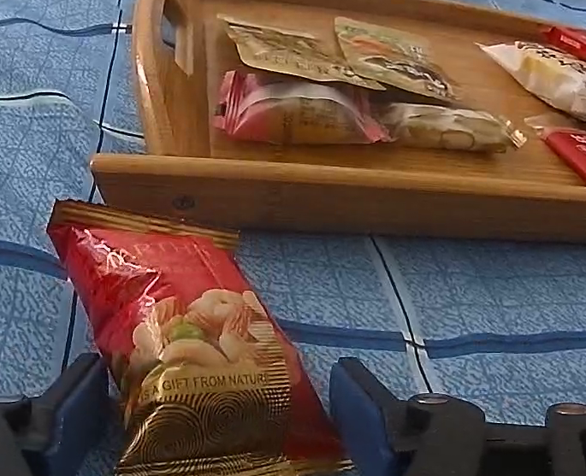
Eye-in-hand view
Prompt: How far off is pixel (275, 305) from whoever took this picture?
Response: 0.20m.

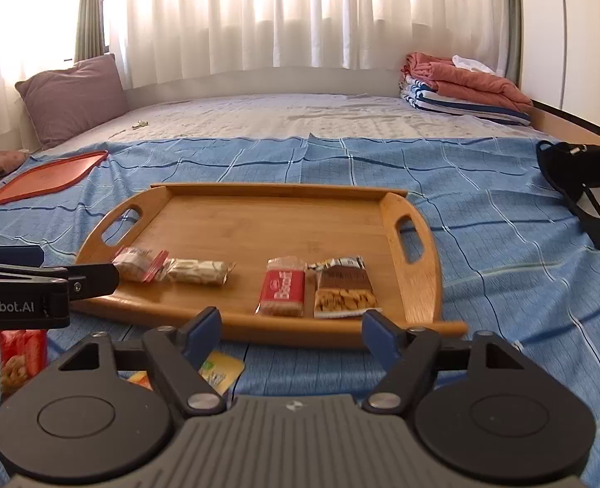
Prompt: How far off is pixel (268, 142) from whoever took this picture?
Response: 0.66m.

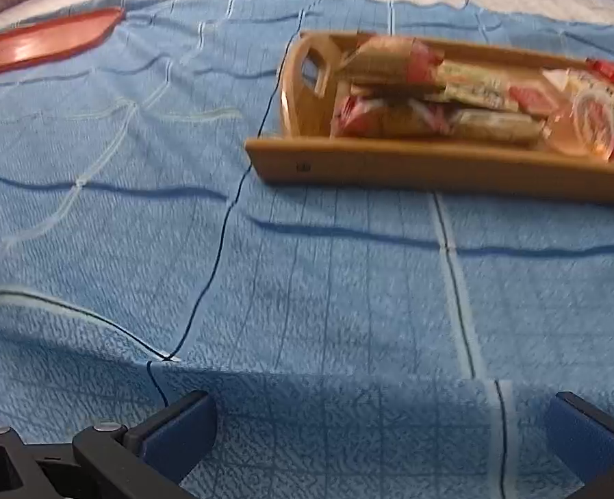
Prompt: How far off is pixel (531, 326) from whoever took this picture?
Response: 0.19m.

